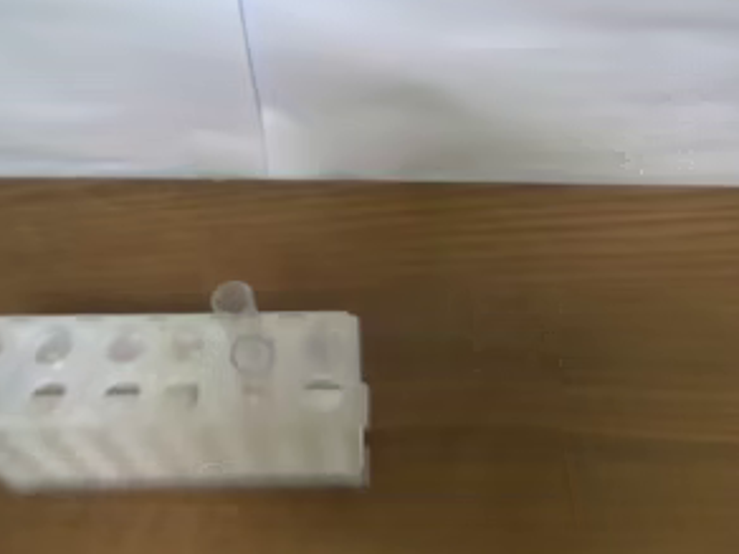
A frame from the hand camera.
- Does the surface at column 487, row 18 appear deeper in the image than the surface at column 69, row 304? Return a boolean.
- false
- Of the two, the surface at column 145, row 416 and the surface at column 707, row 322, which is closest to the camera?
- The surface at column 145, row 416, it seems.
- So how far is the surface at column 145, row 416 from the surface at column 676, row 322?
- About 301 millimeters, straight-line.
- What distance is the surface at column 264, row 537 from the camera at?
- Maybe 415 millimeters.
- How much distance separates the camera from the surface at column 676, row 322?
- About 475 millimeters.
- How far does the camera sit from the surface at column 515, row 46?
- 429 millimeters.
